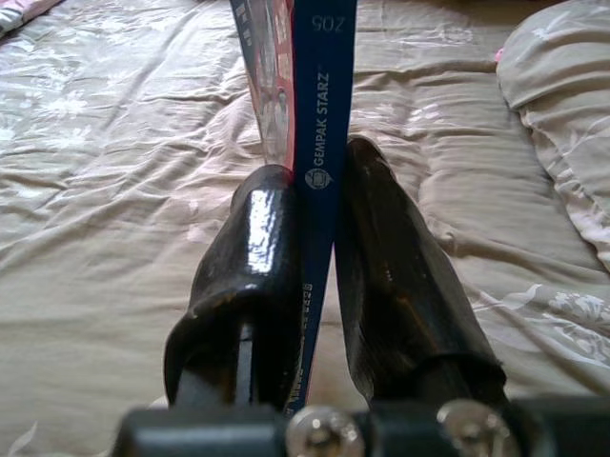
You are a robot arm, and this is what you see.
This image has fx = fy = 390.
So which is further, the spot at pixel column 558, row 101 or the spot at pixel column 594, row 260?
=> the spot at pixel column 558, row 101
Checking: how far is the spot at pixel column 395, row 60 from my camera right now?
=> 65.5 centimeters
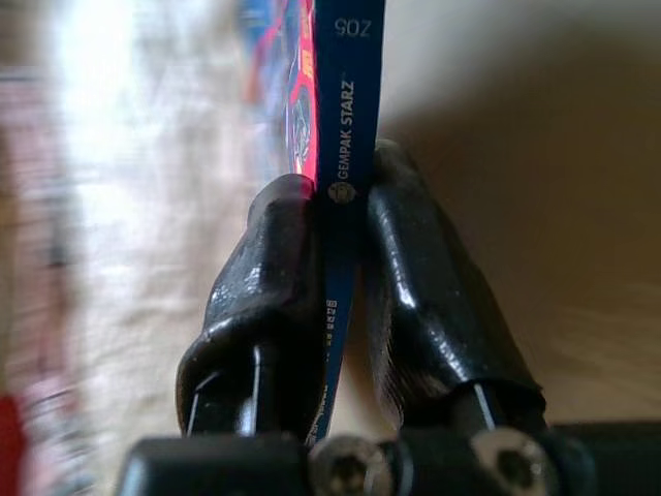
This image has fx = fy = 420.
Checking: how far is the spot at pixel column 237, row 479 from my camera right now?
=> 5.1 centimeters
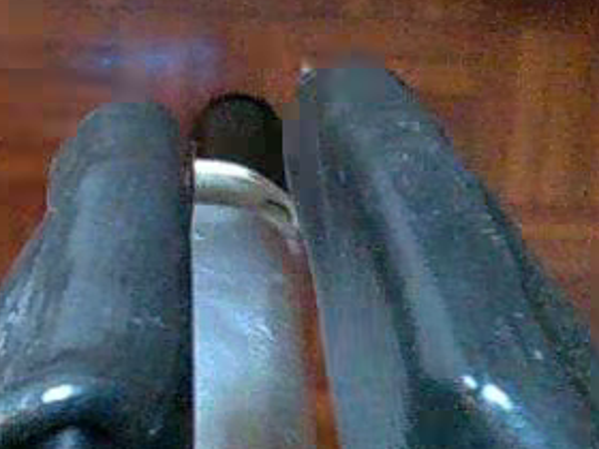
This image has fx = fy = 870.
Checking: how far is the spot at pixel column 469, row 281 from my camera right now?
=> 6.6 centimeters
